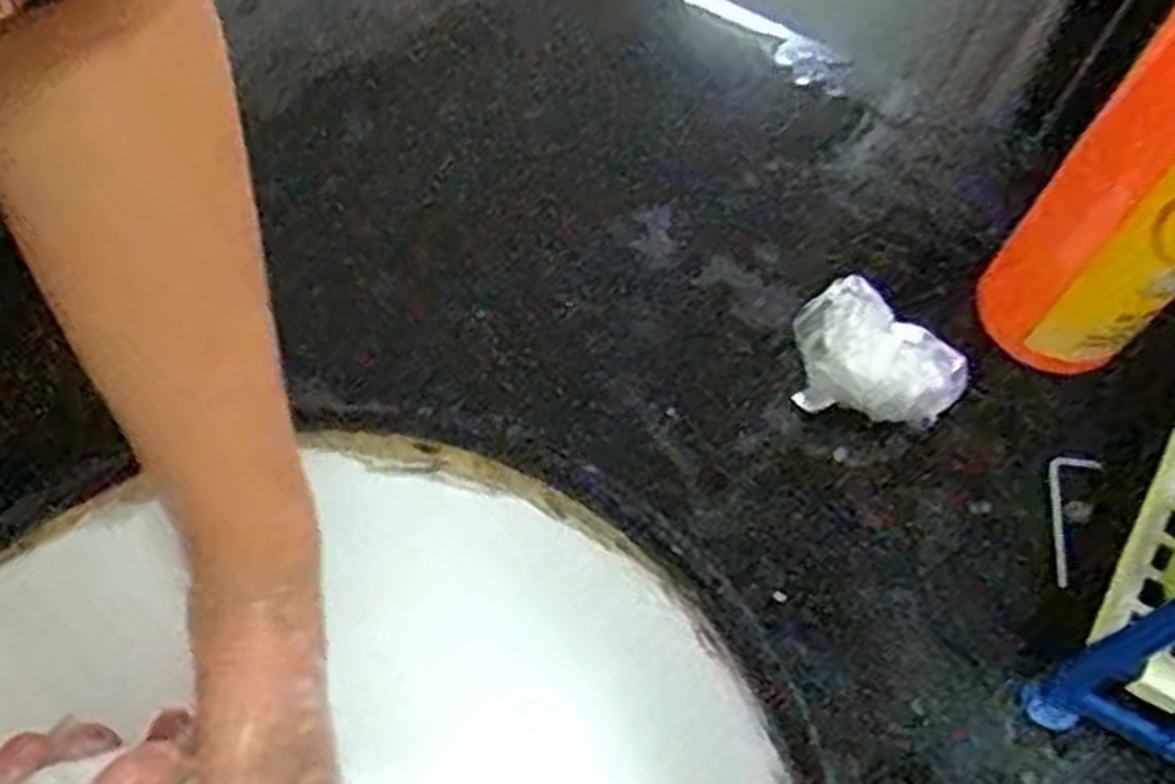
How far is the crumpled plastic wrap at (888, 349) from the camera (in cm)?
40.3
